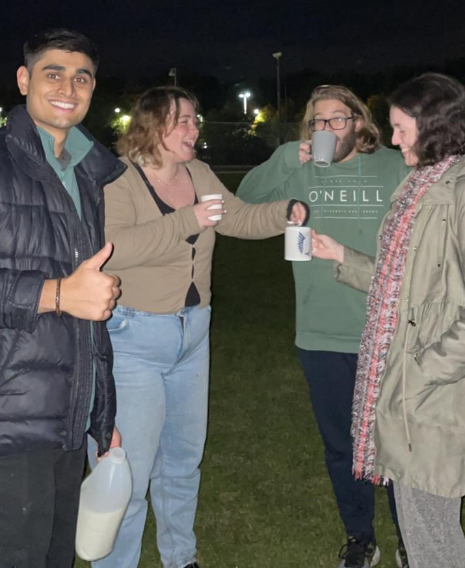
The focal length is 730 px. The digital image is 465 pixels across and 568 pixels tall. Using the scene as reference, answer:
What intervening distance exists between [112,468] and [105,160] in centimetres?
113

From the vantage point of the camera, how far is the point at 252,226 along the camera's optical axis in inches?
135

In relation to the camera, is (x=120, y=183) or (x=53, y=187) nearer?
(x=53, y=187)

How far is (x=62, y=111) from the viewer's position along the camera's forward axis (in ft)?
7.63

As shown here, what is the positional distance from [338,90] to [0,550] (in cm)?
238

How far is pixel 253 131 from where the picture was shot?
187 ft

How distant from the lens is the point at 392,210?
274 cm

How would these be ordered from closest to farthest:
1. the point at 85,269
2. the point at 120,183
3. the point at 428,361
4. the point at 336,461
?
the point at 85,269, the point at 428,361, the point at 120,183, the point at 336,461

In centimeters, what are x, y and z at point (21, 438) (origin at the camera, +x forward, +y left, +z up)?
(214, 61, -45)

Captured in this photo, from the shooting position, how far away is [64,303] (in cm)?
202

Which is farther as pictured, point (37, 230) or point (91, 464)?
point (91, 464)

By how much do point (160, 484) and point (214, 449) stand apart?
179cm

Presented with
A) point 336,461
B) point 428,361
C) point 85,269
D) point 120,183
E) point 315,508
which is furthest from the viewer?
point 315,508

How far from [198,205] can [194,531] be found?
202cm

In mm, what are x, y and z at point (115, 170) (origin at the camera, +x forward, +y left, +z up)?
(2574, 414, 399)

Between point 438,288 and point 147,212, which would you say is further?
point 147,212

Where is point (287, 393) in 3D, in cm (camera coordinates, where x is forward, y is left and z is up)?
(630, -48, -94)

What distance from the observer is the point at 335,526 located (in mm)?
4147

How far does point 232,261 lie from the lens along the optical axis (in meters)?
13.3

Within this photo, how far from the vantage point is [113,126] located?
73.4 m

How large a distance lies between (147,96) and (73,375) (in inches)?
57.0

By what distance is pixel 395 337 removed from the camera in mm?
2580

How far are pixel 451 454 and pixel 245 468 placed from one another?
8.49ft
